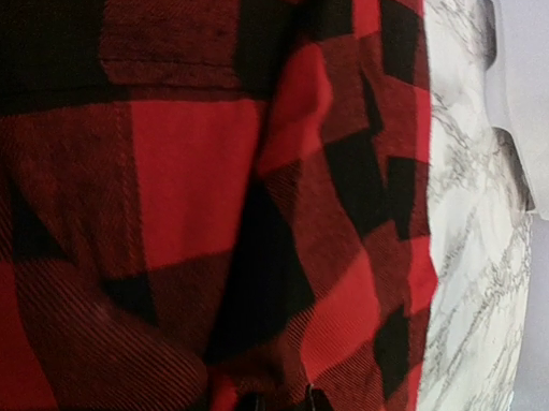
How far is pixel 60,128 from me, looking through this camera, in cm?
6.8 cm
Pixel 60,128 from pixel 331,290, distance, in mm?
89 mm
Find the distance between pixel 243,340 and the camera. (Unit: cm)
9.1 cm
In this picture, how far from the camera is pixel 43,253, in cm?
6.3 cm
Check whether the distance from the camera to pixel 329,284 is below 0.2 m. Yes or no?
Yes
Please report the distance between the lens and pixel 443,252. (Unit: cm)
21.6 cm
